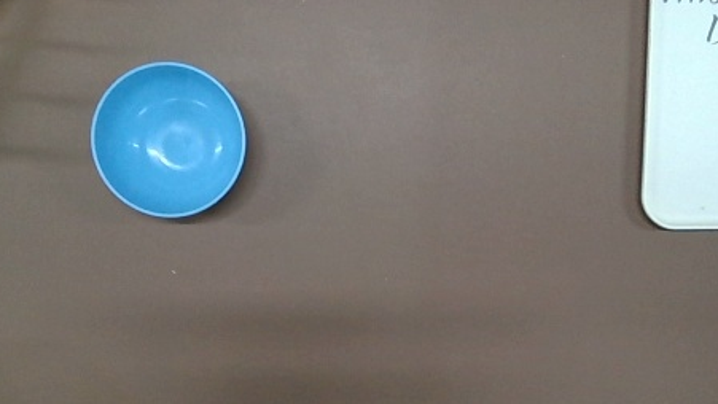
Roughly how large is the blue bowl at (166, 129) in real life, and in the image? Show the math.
Real size ≈ 13.5 cm
Edge pixels: (168, 62), (168, 217)
Size in the image = 217 - 62 = 155 px
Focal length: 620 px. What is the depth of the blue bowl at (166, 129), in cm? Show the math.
Distance from the camera = focal length × real size / size in the image = 620 × 13.5 / 155 = 54.0 cm
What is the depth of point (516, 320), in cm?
61.0
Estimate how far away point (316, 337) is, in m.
0.607
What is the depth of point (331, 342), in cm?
60.7
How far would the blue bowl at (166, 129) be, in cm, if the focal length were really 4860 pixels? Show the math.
Distance from the camera = focal length × real size / size in the image = 4860 × 13.5 / 155 = 423.3 cm
